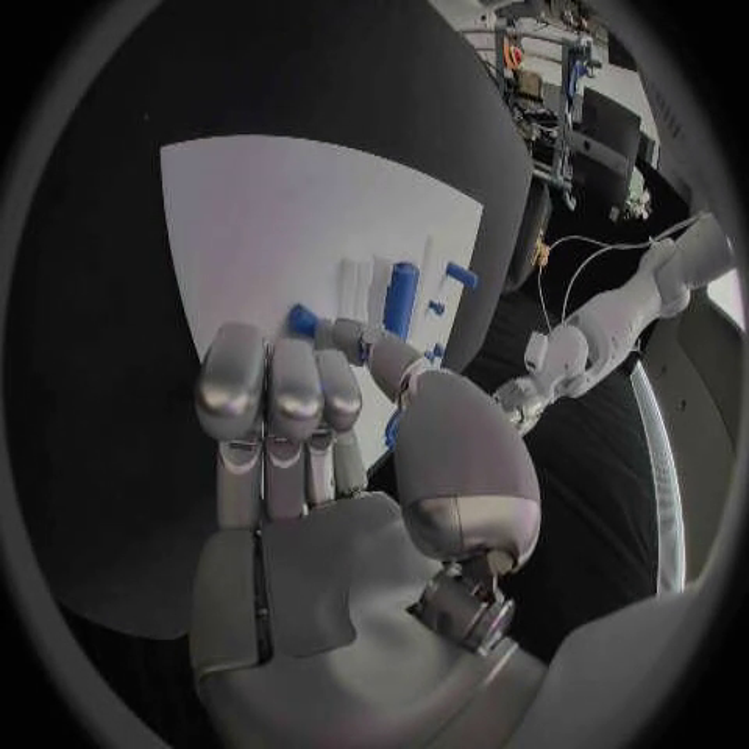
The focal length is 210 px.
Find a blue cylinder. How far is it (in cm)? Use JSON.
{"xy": [403, 298], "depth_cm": 17.1}
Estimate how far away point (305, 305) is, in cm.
14.2
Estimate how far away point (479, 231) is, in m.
0.291
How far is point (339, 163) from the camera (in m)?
0.106
